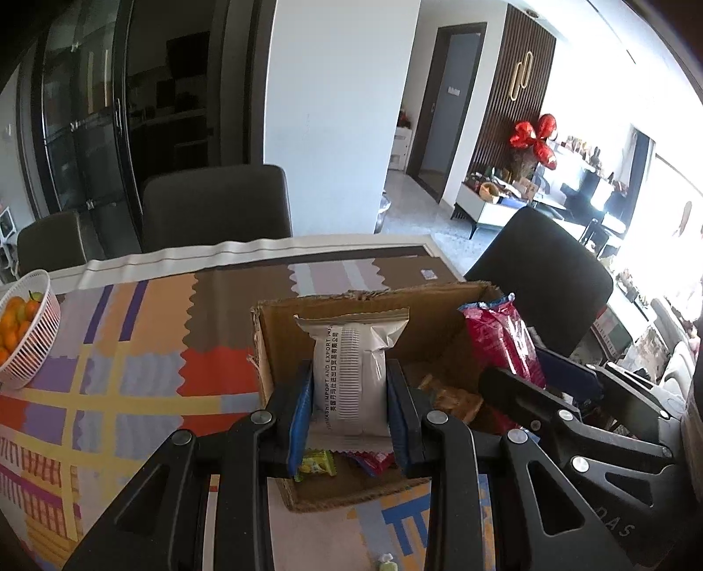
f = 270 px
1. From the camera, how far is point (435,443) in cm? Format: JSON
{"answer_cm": 6.8}
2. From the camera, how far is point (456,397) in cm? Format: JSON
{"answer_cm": 27.0}
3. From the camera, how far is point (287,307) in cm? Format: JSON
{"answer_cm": 20.1}
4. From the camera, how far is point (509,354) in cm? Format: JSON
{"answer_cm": 11.0}
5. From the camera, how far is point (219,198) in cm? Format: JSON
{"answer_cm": 54.1}
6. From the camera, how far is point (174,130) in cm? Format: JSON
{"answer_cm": 210.3}
